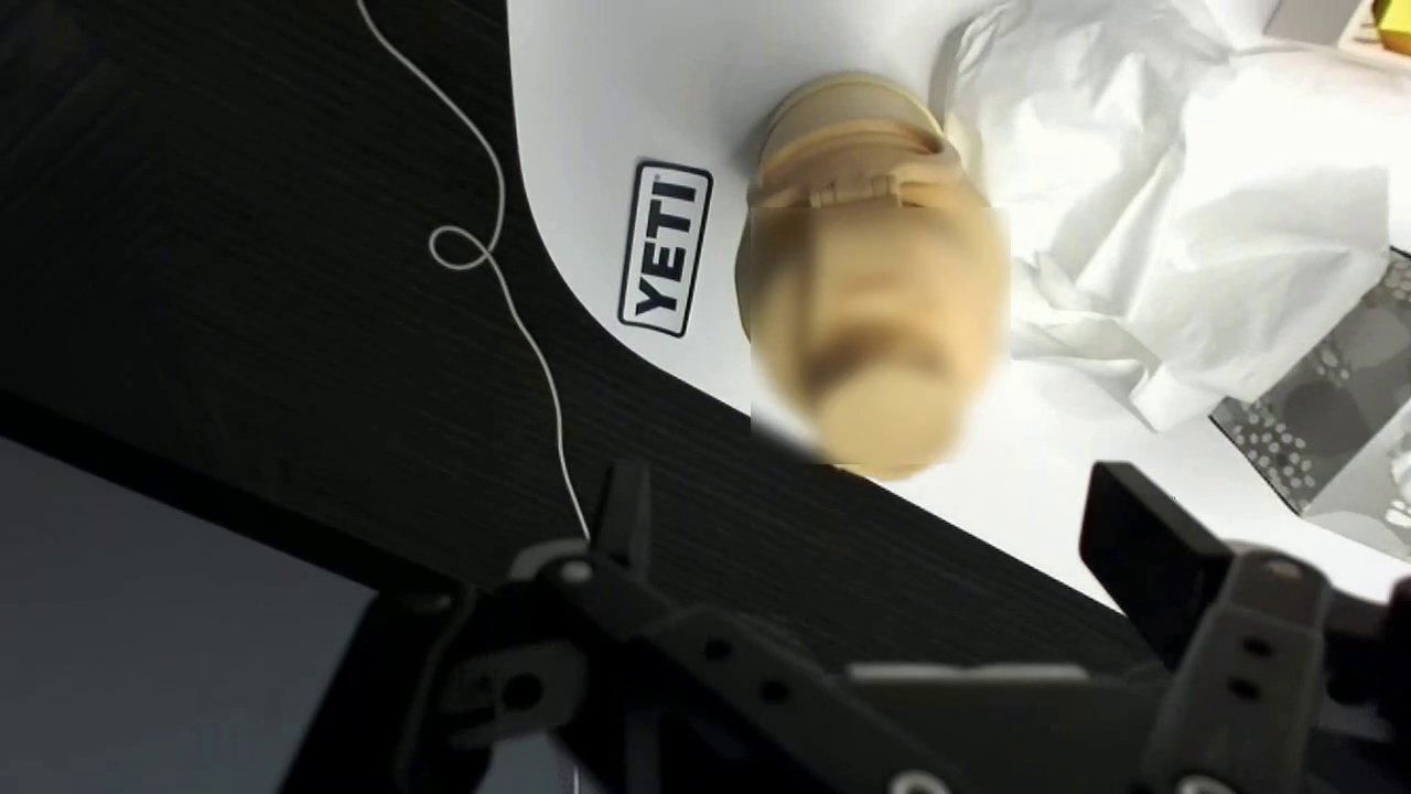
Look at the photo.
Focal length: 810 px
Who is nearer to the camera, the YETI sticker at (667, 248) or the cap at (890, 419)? the cap
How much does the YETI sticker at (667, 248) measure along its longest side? 100 mm
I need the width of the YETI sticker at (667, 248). 42 mm
